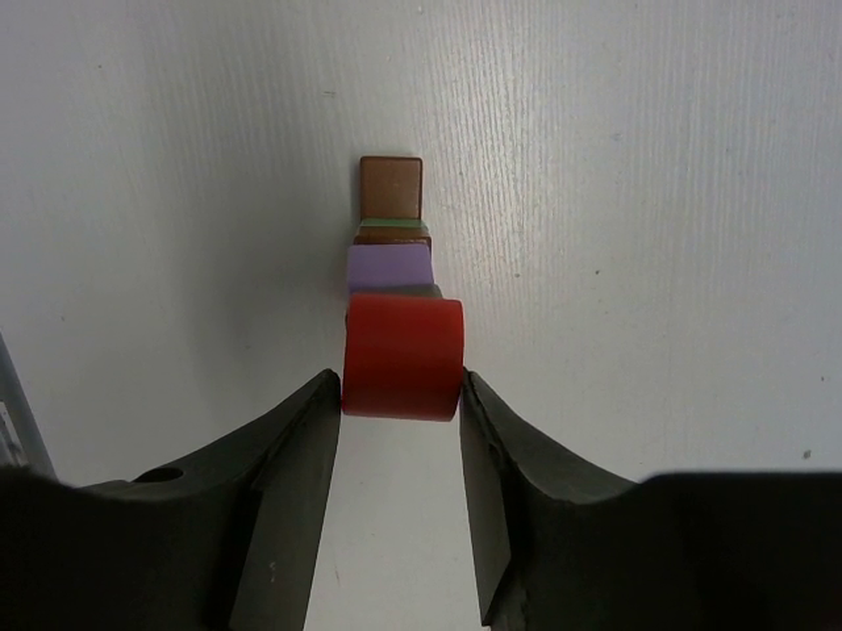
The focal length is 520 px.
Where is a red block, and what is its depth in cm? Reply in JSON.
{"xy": [404, 342], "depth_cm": 13.4}
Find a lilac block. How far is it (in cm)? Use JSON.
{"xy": [396, 263], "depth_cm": 18.5}
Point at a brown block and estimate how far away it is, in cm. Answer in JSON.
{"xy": [390, 180], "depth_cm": 24.4}
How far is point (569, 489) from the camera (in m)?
0.067
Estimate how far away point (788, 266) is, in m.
0.300
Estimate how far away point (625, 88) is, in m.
0.265
